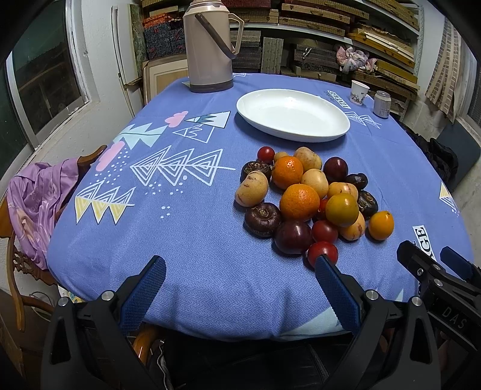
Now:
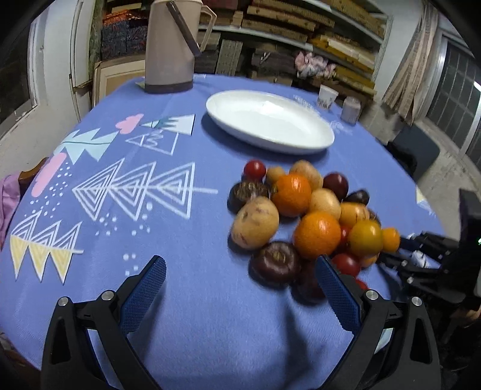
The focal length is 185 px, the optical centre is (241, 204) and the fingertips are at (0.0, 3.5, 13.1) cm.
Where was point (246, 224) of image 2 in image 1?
[241, 187]
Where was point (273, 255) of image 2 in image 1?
[259, 211]
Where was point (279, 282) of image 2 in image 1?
[259, 231]
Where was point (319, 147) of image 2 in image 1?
[332, 137]
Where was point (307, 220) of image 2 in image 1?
[288, 188]
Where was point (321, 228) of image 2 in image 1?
[299, 195]
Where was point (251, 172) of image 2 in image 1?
[262, 156]
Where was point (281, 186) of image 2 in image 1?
[277, 164]
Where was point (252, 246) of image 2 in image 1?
[246, 203]
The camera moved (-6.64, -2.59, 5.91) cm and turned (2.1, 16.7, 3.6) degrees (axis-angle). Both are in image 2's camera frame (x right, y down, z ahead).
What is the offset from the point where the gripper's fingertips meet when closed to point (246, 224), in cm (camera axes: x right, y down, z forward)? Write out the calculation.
Match in image 1: (241, 187)
Lens distortion: small
With the camera's turn undone = (241, 187) rotated by (-2.1, -16.7, -3.6) degrees = (185, 195)
Parallax in x = 185 − 246 = -61 px
Pixels from centre = 185 − 241 = -56 px
Depth = (focal length × move right − pixels from centre × move ahead) ÷ parallax = (185 × (-6.64) − (-56) × 5.91) ÷ (-61) = (-1228.4 − (-330.96)) ÷ (-61) = -897.44 ÷ (-61) = 14.7 cm
Right of the camera = (x − centre x) × depth ÷ focal length = (246 − 241) × 14.7 ÷ 185 = 0.4 cm
Down from the camera = (y − centre y) × depth ÷ focal length = (224 − 204) × 14.7 ÷ 185 = 1.6 cm
From the fingertips = (right, down, depth) − fingertips = (0.4, 1.6, 14.7) − (0.0, 3.5, 13.1) = (0.4, -1.9, 1.6) cm
Between the fingers? no
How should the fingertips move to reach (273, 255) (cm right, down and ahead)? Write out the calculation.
Match in image 1: (259, 211)
Lens distortion: small
With the camera's turn undone = (259, 211) rotated by (-2.1, -16.7, -3.6) degrees = (205, 219)
Parallax in x = 205 − 273 = -68 px
Pixels from centre = 205 − 241 = -36 px
Depth = (focal length × move right − pixels from centre × move ahead) ÷ parallax = (185 × (-6.64) − (-36) × 5.91) ÷ (-68) = (-1228.4 − (-212.76)) ÷ (-68) = -1015.64 ÷ (-68) = 14.9 cm
Right of the camera ≈ 2.7 cm
Down from the camera ≈ 4.3 cm
From the fingertips = (right, down, depth) − fingertips = (2.7, 4.3, 14.9) − (0.0, 3.5, 13.1) = (2.7, 0.8, 1.8) cm
Between the fingers? no
